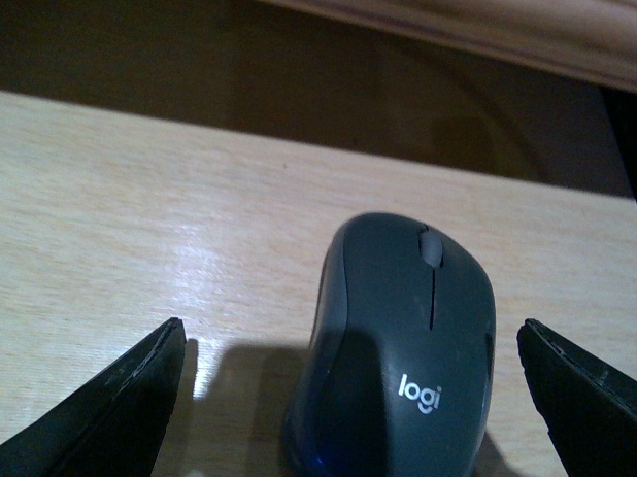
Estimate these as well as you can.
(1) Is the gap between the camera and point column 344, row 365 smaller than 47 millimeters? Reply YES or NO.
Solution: NO
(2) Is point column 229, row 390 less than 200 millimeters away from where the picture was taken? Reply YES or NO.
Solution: YES
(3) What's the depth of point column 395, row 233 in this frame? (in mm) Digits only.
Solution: 126
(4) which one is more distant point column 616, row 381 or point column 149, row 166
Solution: point column 149, row 166
